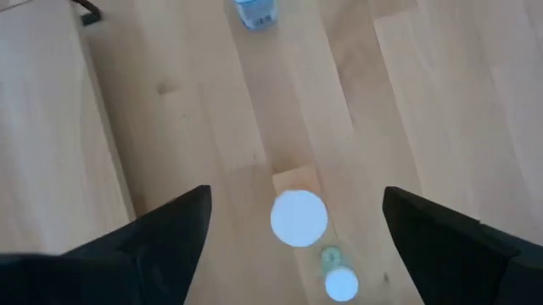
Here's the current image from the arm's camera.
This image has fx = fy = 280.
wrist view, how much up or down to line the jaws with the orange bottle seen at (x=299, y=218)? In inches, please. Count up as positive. -2.7
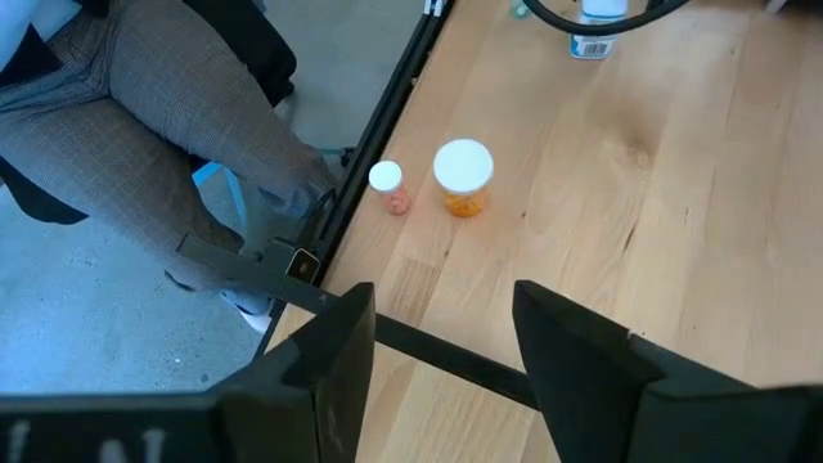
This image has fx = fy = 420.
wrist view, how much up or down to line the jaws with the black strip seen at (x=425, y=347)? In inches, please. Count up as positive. -1.9
